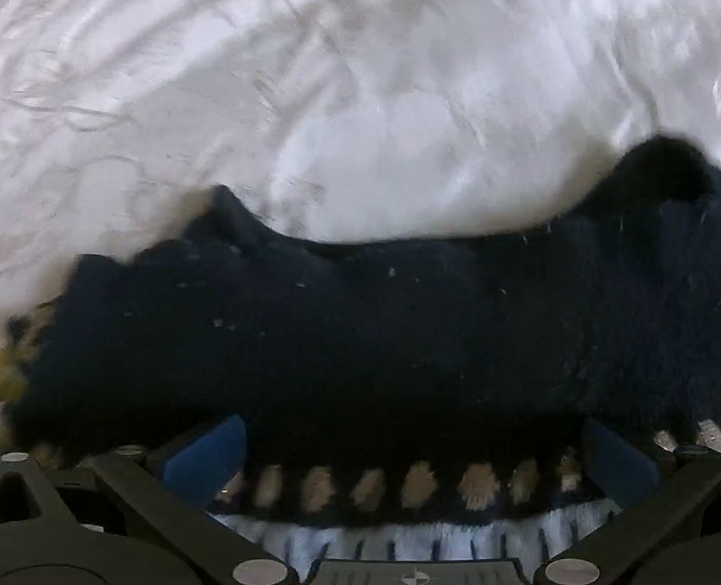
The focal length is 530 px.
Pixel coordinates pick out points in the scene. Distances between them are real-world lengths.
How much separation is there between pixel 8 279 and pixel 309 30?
0.546ft

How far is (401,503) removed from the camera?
0.423ft

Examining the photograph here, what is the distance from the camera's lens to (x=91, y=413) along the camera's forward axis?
143 mm

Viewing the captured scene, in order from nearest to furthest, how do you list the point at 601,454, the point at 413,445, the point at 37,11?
the point at 601,454 < the point at 413,445 < the point at 37,11

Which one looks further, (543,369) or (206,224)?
(206,224)

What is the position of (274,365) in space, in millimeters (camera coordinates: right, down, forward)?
(-24, 20, 143)

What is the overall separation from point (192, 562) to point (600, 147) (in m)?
0.176

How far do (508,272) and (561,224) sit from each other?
0.079 ft

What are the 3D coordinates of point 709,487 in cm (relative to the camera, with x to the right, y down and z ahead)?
(5.7, 3.3, 6.9)

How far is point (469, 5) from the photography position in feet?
0.676

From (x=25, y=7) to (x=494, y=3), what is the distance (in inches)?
12.65

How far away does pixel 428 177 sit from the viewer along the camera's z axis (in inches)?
6.85

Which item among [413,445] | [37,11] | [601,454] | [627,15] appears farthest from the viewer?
[37,11]

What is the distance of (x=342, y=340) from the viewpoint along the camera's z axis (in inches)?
5.67

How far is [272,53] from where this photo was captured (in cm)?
21.0

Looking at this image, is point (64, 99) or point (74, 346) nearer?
point (74, 346)

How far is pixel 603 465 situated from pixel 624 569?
0.051 m

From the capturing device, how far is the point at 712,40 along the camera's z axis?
0.599 feet

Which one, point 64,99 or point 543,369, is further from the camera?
point 64,99

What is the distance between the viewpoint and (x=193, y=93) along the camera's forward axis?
0.680 ft

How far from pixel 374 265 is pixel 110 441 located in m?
0.096

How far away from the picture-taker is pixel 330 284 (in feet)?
0.502

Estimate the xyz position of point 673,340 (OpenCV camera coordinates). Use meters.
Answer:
(0.088, 0.014, 0.131)
